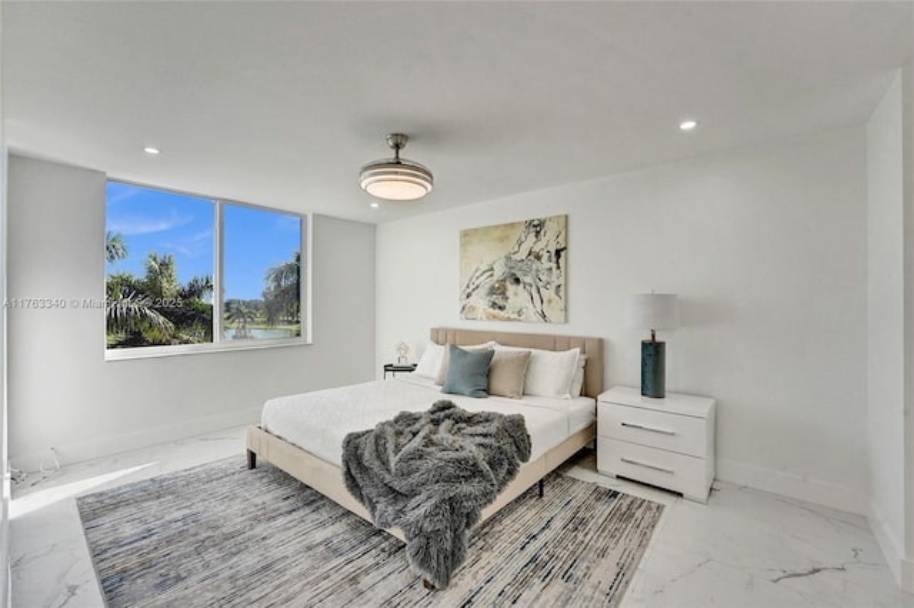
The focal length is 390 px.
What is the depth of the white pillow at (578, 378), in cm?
343.6
